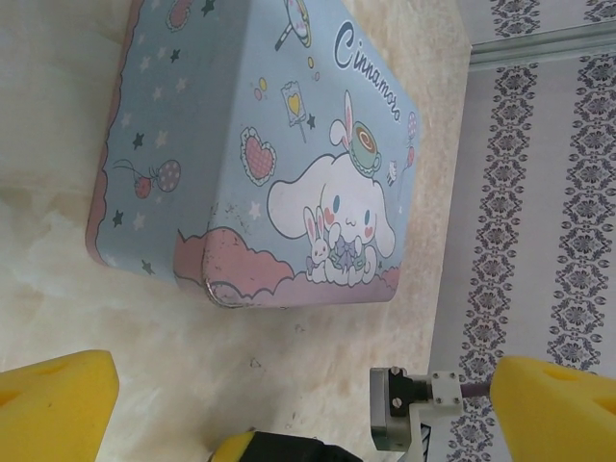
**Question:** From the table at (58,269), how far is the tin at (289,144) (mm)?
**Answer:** approx. 102 millimetres

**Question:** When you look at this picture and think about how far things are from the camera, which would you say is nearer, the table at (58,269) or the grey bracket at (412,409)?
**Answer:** the table

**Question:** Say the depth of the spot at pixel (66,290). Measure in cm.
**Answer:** approx. 15.0 centimetres

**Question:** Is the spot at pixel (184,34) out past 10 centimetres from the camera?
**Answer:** yep

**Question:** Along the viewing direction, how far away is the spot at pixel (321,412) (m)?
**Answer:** approx. 0.341 metres

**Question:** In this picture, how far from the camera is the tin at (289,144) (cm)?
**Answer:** approx. 13.9 centimetres

